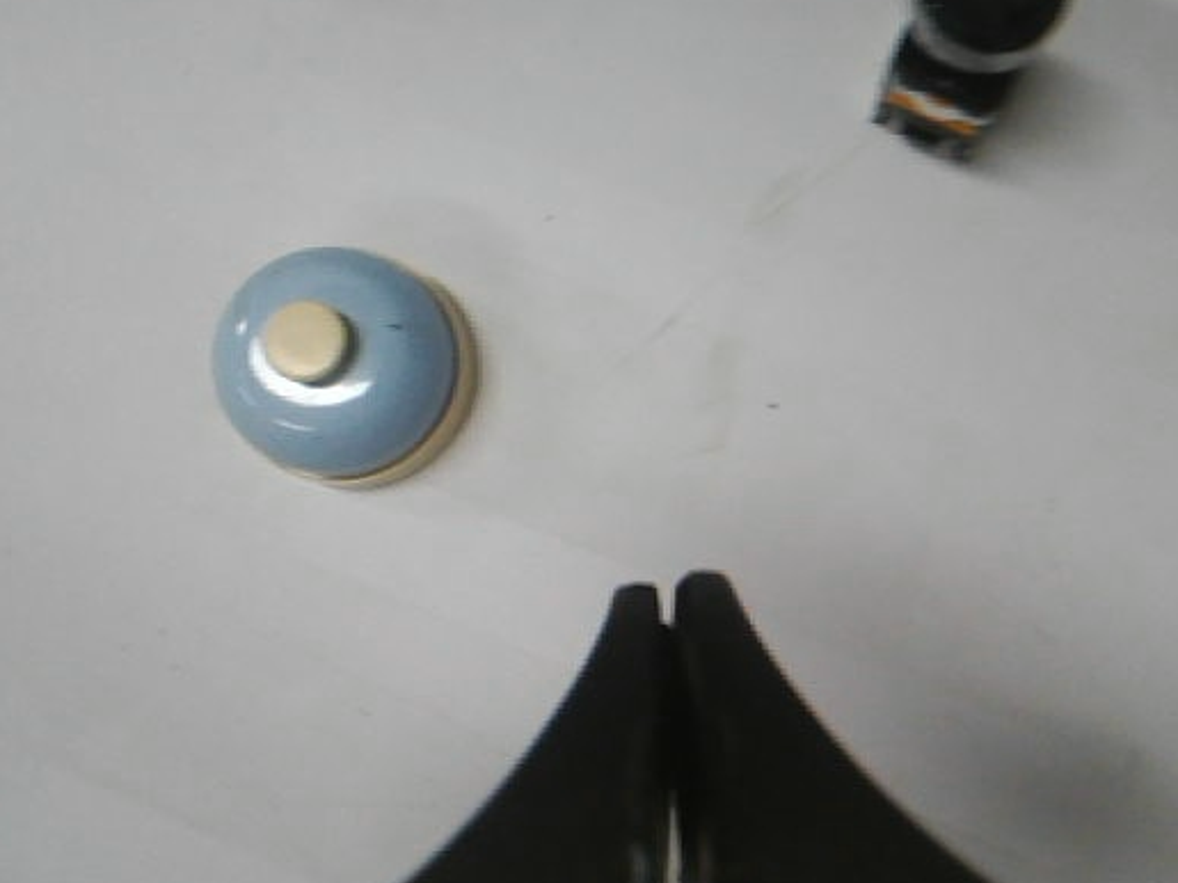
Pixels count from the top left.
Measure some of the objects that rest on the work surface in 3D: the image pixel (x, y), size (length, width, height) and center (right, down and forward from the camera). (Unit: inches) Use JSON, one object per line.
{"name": "blue round lid", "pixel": [332, 362], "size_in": [2.2, 2.2, 1.6], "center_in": [-2.4, -0.8, 11.4]}

